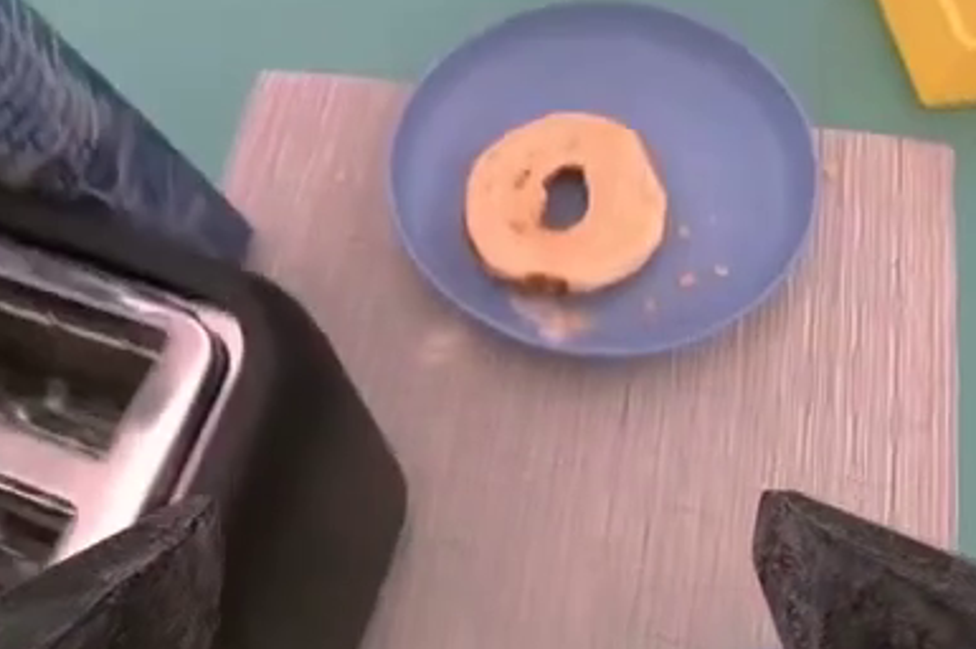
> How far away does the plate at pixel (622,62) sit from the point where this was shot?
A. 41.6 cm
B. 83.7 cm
A.
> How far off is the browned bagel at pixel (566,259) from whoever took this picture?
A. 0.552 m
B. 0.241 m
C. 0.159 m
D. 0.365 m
D.
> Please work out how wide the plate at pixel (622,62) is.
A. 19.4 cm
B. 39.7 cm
A.
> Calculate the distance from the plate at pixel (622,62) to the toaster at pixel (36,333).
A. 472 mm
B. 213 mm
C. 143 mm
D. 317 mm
D.
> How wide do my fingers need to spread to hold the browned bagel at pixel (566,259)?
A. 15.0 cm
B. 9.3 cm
B.
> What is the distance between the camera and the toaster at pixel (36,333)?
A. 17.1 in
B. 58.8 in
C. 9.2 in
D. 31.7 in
C.
